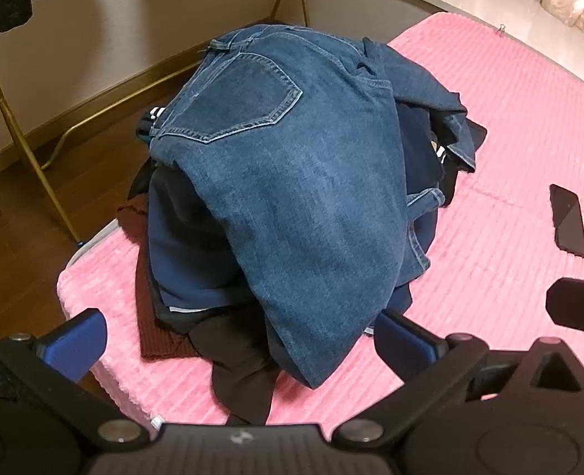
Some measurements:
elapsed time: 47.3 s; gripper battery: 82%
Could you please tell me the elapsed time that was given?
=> It is 47.3 s.
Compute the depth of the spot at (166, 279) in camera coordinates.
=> 47.2 centimeters
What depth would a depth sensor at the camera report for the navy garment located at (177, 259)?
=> 47.0 centimeters
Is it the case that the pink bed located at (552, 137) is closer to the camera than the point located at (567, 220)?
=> no
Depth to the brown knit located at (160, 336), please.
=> 48.2 centimeters
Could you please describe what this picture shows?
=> A pile of clothes, with a blue denim garment on top and darker and brown pieces beneath it, lies on a pink covered surface, with black gripper parts with blue pads at the bottom of the view.
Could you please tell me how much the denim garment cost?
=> I'm sorry, but the price can't be told from the photo.
